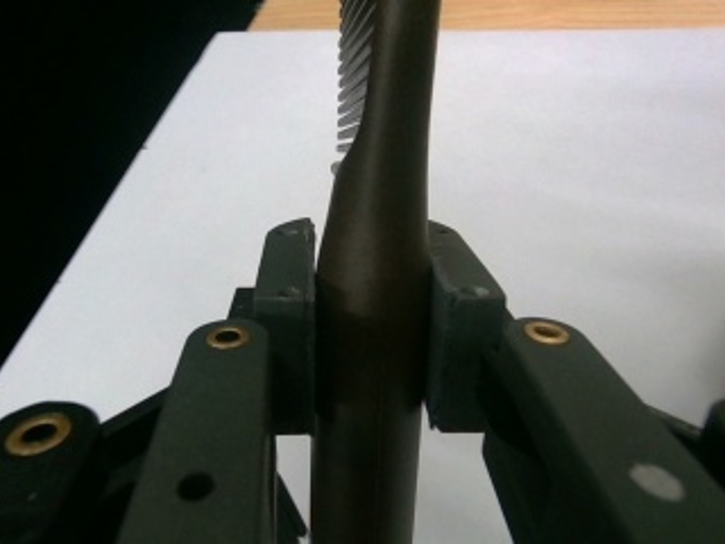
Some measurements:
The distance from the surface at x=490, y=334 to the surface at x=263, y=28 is 428 millimetres.
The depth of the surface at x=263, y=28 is 428 millimetres.
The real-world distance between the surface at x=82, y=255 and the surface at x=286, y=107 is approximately 188 millimetres.
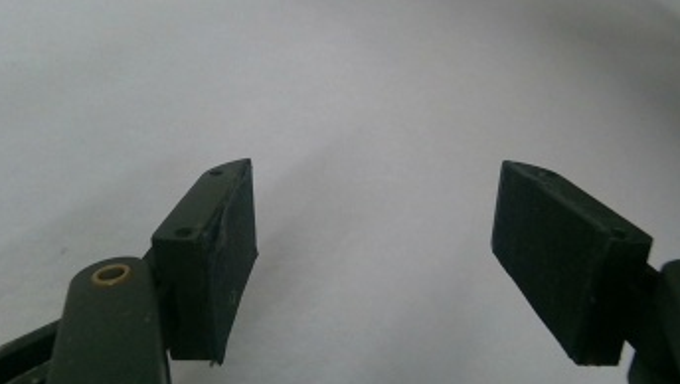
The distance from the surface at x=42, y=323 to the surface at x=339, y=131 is 113 millimetres.
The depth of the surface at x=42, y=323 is 112 millimetres.
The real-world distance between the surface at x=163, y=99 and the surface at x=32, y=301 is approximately 74 millimetres.
